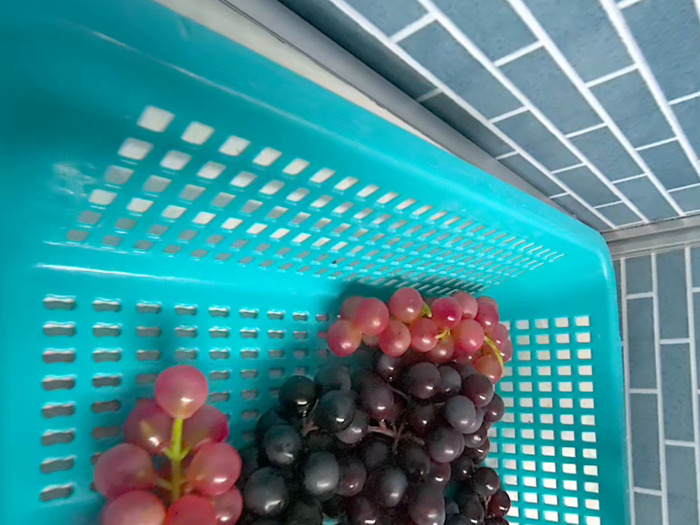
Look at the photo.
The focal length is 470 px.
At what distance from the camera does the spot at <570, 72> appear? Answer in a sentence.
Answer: Measured from the camera, the spot at <570, 72> is 330 millimetres away.
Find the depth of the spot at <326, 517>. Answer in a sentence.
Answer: The spot at <326, 517> sits 232 millimetres from the camera.
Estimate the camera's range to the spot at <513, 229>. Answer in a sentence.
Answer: From the viewpoint of this photo, the spot at <513, 229> is 236 millimetres away.
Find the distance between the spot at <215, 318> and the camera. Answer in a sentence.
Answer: Looking through the camera, the spot at <215, 318> is about 224 millimetres away.
